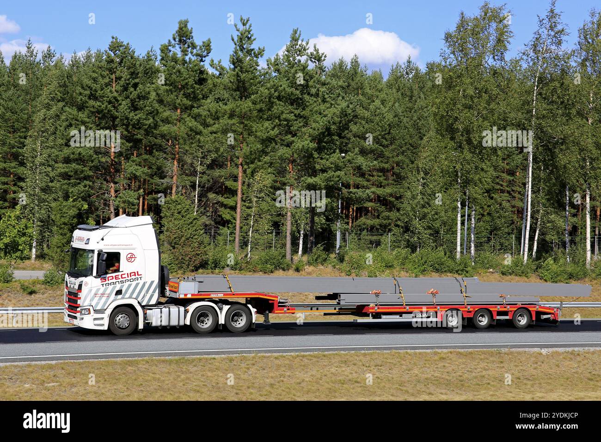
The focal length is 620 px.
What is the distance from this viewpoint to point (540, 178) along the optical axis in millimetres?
47031

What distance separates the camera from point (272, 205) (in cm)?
4959

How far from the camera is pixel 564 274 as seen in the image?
4212cm

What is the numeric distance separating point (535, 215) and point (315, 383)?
4673cm

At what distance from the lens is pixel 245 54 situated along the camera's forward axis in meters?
44.5

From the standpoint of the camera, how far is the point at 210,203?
61469 millimetres

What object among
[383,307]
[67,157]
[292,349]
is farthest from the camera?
[67,157]

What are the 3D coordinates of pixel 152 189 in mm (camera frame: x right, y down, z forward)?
(-14252, -3011, 59750)

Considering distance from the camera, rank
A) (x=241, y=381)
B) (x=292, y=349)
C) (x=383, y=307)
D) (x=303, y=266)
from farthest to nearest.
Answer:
1. (x=303, y=266)
2. (x=383, y=307)
3. (x=292, y=349)
4. (x=241, y=381)

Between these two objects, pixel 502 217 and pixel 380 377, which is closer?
pixel 380 377

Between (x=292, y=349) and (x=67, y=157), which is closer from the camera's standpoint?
(x=292, y=349)

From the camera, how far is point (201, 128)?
45562 millimetres

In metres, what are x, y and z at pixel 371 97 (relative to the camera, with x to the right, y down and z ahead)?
(7.35, -12.72, 63.69)

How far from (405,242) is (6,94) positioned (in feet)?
135

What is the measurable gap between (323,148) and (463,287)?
77.1 ft

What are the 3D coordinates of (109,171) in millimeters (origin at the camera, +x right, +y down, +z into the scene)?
(-16024, -4176, 52031)

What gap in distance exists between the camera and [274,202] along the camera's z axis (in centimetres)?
5103

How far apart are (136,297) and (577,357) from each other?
14595mm

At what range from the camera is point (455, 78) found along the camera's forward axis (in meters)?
46.0

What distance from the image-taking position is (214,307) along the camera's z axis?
21719 mm

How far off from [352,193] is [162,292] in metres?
32.4

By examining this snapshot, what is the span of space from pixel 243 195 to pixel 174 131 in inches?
286

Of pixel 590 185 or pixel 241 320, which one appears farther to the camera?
pixel 590 185
